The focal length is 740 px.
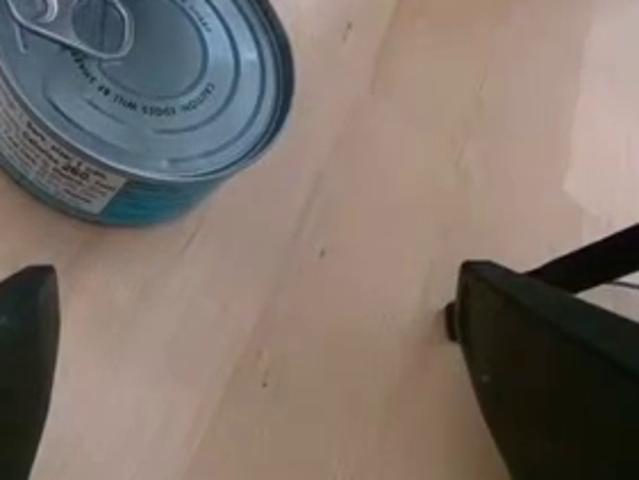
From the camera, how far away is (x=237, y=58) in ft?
0.649

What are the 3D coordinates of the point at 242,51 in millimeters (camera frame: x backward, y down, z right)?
(-199, -51, -21)

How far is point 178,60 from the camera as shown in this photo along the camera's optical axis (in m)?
0.187

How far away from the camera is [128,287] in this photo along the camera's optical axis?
19.0cm

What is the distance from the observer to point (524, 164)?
30.4 cm

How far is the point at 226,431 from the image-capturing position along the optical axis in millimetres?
192

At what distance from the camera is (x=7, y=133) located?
0.543 ft

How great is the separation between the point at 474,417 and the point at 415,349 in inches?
1.06

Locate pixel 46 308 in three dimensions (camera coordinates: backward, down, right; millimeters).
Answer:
(-97, 9, -37)

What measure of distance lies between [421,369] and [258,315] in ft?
0.186

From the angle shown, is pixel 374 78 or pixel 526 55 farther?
pixel 526 55

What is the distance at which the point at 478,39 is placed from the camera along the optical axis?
0.321 metres

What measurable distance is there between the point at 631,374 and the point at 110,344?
131 millimetres

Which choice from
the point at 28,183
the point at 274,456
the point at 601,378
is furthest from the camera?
the point at 274,456

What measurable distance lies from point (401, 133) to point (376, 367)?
0.089m

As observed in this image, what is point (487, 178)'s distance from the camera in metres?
0.288

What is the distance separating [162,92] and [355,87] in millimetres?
102

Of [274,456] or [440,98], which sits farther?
[440,98]

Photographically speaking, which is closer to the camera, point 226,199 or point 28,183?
point 28,183

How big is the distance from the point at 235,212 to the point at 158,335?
0.046 meters

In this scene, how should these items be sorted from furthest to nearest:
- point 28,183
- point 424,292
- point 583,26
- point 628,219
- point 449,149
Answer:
1. point 583,26
2. point 628,219
3. point 449,149
4. point 424,292
5. point 28,183

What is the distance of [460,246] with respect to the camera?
0.875 feet

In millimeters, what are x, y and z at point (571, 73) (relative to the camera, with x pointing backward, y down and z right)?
(-350, -74, 110)
